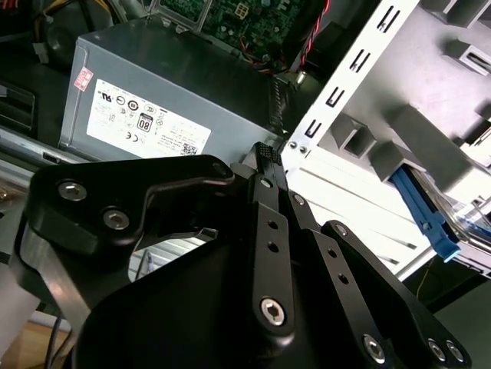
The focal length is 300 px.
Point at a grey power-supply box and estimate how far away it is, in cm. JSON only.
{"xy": [154, 92], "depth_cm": 19.1}
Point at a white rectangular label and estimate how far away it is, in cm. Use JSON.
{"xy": [125, 121], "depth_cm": 20.2}
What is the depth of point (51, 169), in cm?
7.6
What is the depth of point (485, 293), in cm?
163.5
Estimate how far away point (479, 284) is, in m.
1.67
